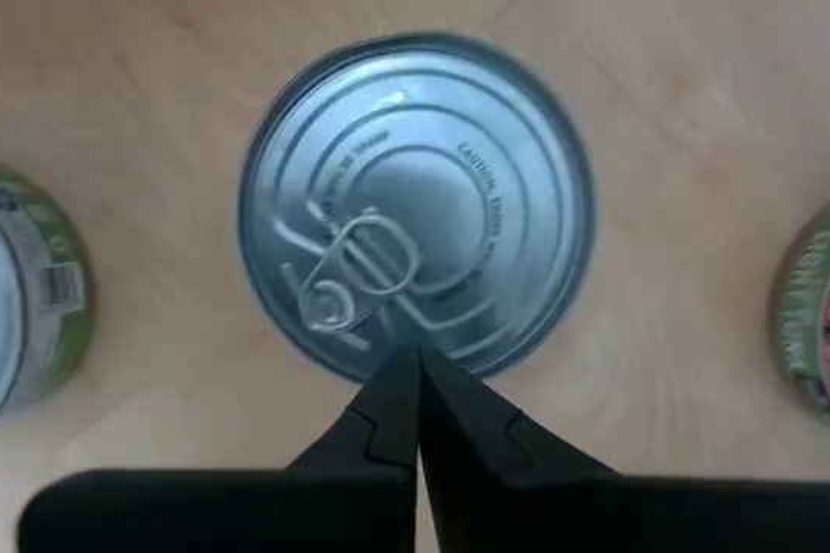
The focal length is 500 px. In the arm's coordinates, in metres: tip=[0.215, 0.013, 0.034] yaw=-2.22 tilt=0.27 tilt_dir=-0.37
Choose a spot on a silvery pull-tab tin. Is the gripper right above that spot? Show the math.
Silvery pull-tab tin: pixel (415, 206)
Where the gripper would land: (421, 330)
Error right in the picture ~ -0.002 m
Error up in the picture ~ 0.036 m
Picture right, in the arm's axes = (cos(yaw), sin(yaw)) = (cos(-2.22), sin(-2.22)) = (-0.605, -0.797)
Picture up, in the arm's axes = (-sin(yaw), cos(yaw)) = (0.797, -0.605)
Move = error right * picture right + error up * picture up = -0.002 * (-0.605, -0.797) + 0.036 * (0.797, -0.605) = (0.030, -0.020) m
Target = tip + move = (0.215, 0.013) + (0.030, -0.020) = (0.245, -0.007) m
Distance to move = sqrt(0.030**2 + (-0.020)**2) = 0.036 m
Lined up (within 0.02 m)? 0.036 >= 0.02, so no
